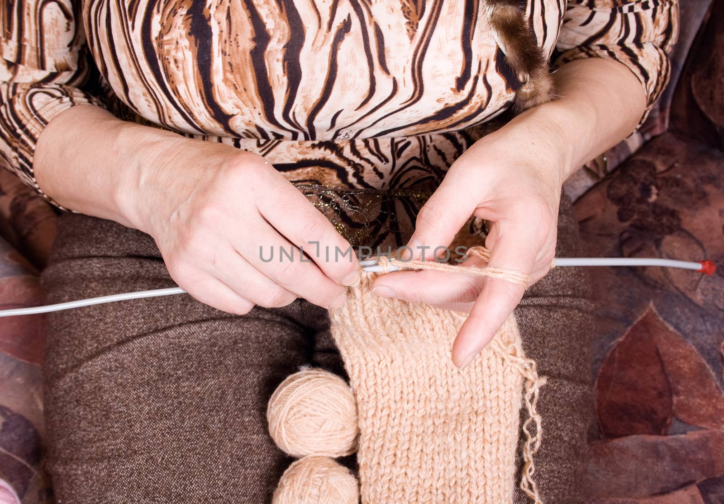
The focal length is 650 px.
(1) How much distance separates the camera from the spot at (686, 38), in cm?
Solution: 53.4
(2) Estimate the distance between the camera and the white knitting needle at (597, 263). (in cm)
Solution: 39.6
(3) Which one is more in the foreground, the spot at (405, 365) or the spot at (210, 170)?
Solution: spot at (210, 170)
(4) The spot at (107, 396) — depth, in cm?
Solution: 39.3
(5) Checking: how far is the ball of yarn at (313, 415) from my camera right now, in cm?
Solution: 37.8
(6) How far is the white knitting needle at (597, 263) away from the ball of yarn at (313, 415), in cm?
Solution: 19.5
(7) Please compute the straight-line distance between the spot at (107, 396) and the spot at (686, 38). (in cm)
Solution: 51.9
